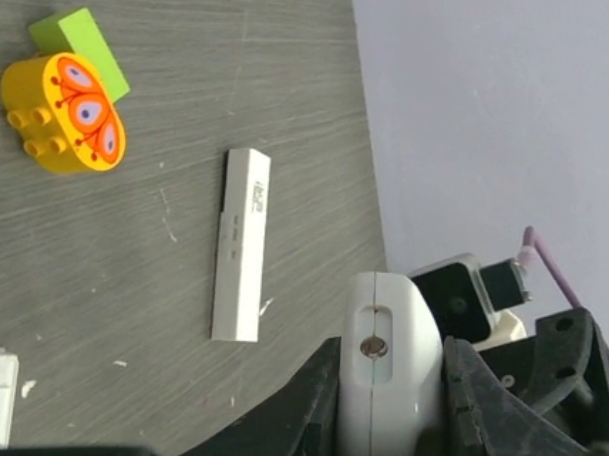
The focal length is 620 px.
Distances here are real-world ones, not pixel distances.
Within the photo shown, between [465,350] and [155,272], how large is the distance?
34.1 cm

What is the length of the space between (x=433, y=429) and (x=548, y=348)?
13.0 centimetres

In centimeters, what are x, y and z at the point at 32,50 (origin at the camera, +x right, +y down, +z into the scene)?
(-14.6, -9.6, 36.8)

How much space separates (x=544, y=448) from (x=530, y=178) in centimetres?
69.0

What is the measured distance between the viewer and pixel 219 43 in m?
0.516

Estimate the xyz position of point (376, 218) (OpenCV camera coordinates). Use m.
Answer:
(0.093, -0.012, 0.777)

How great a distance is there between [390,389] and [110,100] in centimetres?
30.9

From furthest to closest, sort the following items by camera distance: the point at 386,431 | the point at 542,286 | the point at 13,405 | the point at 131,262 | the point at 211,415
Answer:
the point at 542,286
the point at 211,415
the point at 131,262
the point at 13,405
the point at 386,431

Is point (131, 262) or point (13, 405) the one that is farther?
point (131, 262)

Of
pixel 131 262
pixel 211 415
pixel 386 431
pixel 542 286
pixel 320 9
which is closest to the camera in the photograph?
pixel 386 431

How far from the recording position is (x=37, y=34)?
0.364 metres

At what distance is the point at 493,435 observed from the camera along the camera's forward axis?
7.9cm

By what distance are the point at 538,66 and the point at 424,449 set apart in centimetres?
66.3

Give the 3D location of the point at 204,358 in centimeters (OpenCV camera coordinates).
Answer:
(-7.4, 10.0, 47.7)

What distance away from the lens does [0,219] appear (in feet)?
1.133

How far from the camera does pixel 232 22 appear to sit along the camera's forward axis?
1.747ft

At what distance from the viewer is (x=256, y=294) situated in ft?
1.634

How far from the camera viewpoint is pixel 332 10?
69.6 centimetres

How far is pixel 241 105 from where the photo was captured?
537 mm

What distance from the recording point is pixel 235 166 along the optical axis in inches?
19.81

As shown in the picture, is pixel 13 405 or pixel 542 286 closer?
pixel 13 405

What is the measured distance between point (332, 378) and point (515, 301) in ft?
0.665

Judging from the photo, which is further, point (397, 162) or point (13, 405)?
point (397, 162)
